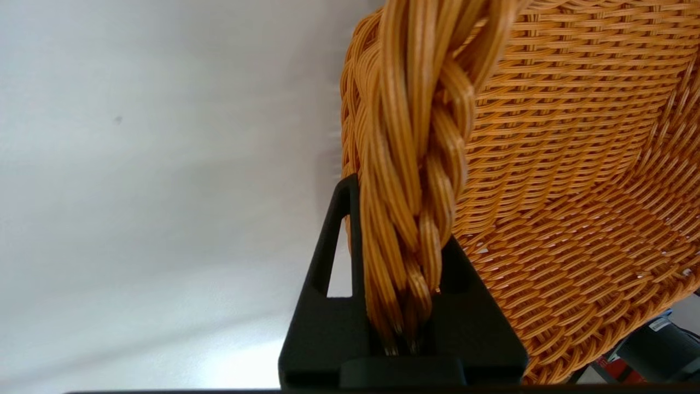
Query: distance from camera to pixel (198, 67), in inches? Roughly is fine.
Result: 5 in.
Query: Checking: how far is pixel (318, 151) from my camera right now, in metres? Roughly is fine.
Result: 0.16 m.
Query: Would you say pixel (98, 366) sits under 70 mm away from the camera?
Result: No.
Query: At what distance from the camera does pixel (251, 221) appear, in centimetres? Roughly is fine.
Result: 17 cm.
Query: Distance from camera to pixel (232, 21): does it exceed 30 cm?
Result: No.
